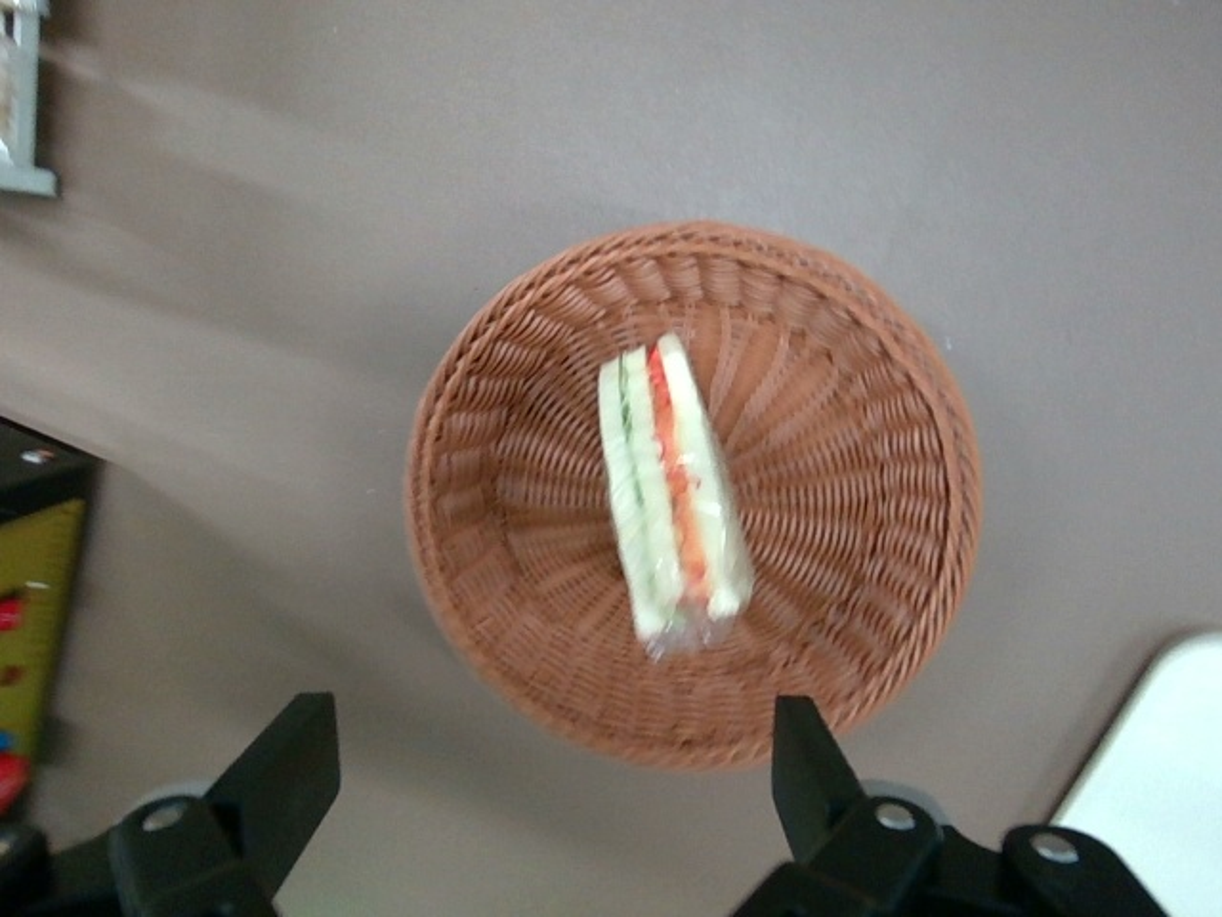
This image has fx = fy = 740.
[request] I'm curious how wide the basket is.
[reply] 29.0 cm
